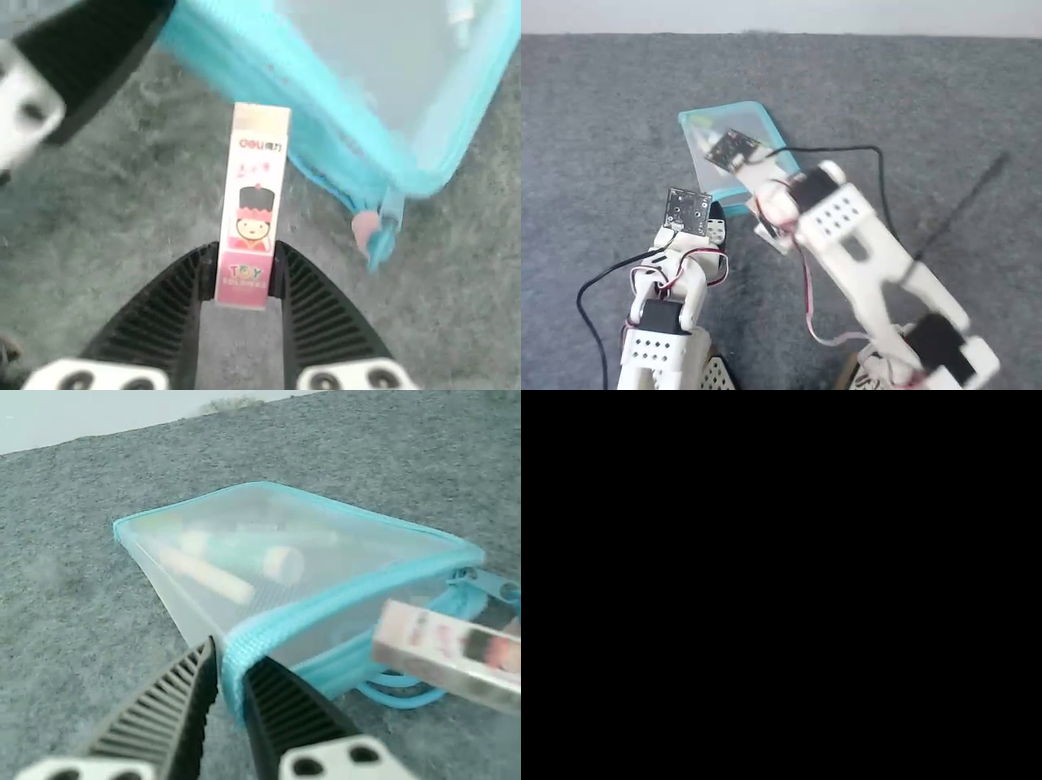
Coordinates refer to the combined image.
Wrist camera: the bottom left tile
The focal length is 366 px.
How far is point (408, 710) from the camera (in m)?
0.19
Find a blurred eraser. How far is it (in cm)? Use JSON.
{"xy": [449, 650], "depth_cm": 10.4}
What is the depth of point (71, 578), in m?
0.27
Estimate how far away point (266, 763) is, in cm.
7.8
